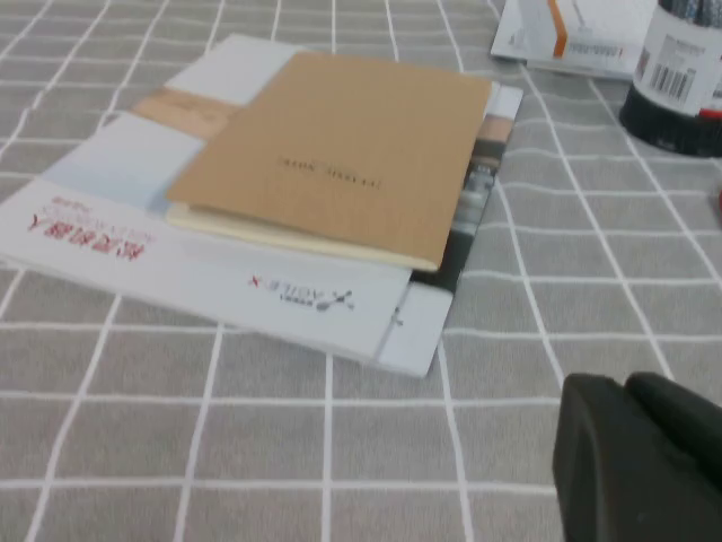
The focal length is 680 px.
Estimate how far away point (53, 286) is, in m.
0.317
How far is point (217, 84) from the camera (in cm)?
47.2
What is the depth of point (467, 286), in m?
0.326
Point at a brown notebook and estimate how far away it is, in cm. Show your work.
Location: (350, 151)
Endpoints: (234, 115), (463, 177)
Span in pixels = √((463 − 234)² + (177 − 115)²) = 237 px
True span ≈ 14.3 cm
Distance from the camera = focal length × true span ÷ span in pixels = 680 × 14.3 ÷ 237 = 41.0 cm
